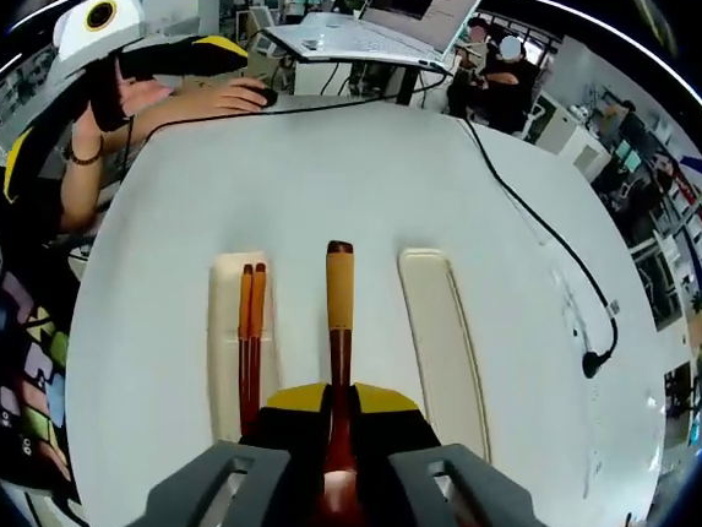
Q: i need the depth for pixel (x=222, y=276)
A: 196 millimetres.
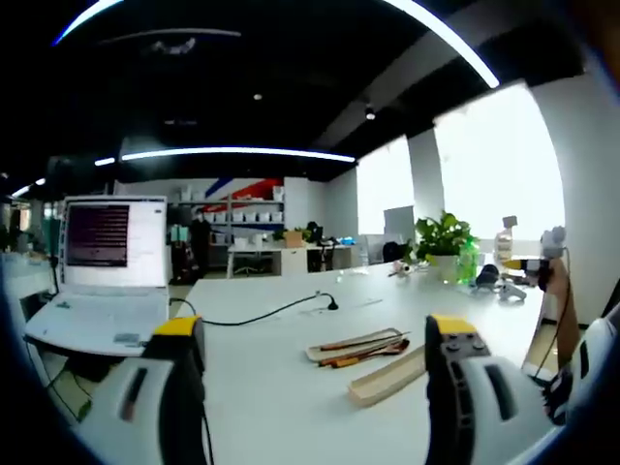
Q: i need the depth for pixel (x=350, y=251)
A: 3359 millimetres.
